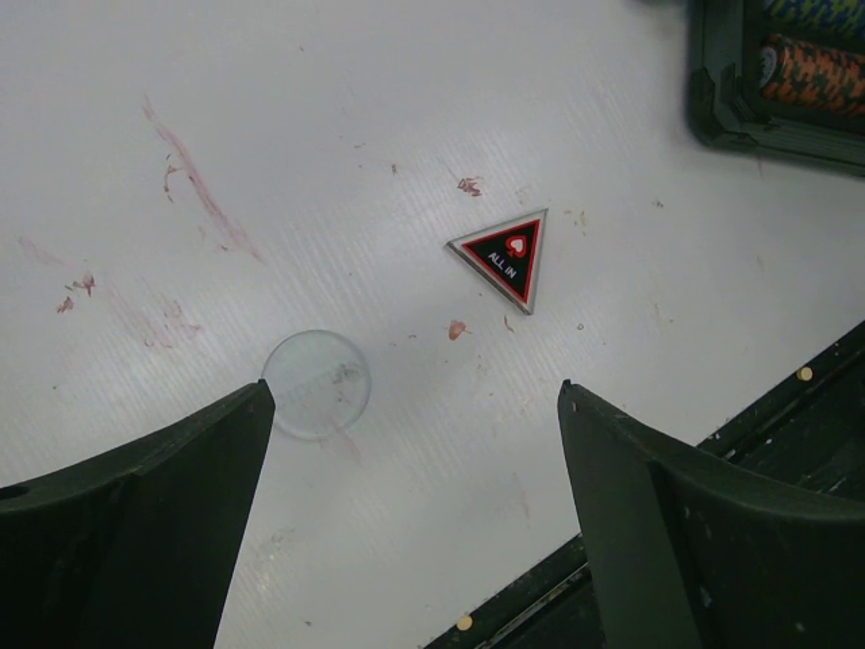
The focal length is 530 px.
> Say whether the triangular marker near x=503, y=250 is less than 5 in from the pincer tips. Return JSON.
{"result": false}
